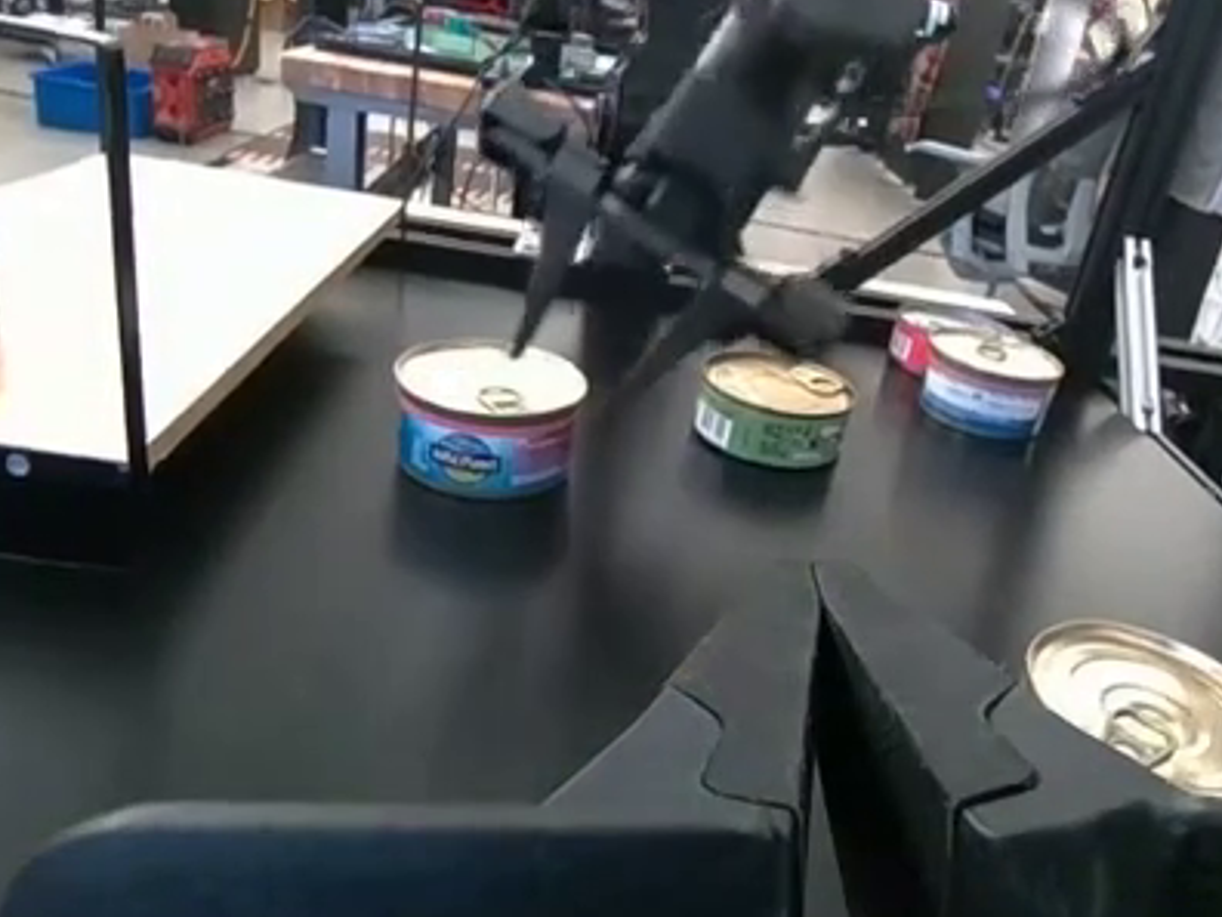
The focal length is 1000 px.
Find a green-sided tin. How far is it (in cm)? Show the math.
Location: (773, 409)
Edges: (702, 395), (843, 427)
Apparent size = sqrt((843 - 702)^2 + (427 - 395)^2) = 145 px
Actual size: about 7.7 cm
Depth = focal length * actual size / apparent size = 1000 * 7.7 / 145 = 53.1 cm
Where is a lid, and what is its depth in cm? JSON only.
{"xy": [1130, 683], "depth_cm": 32.2}
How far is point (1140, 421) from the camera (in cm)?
69.6
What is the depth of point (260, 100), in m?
4.064
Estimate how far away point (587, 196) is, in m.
0.414
